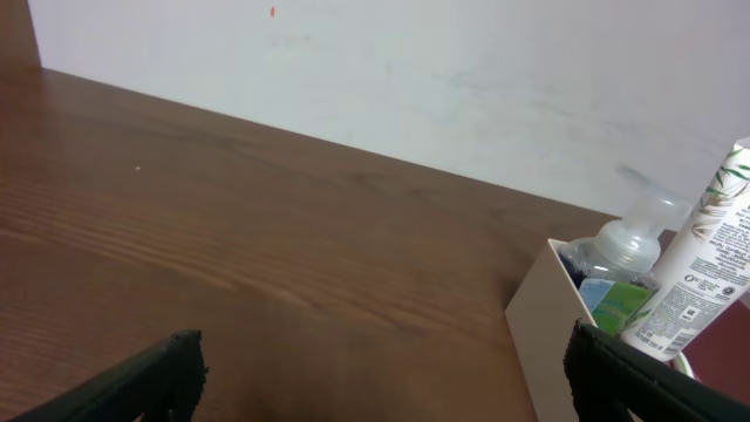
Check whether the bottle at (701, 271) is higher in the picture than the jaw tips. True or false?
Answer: True
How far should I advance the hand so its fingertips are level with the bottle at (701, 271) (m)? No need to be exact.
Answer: 0.17
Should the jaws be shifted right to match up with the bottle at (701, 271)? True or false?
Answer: True
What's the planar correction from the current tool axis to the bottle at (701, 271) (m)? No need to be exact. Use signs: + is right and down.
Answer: [0.25, 0.09]
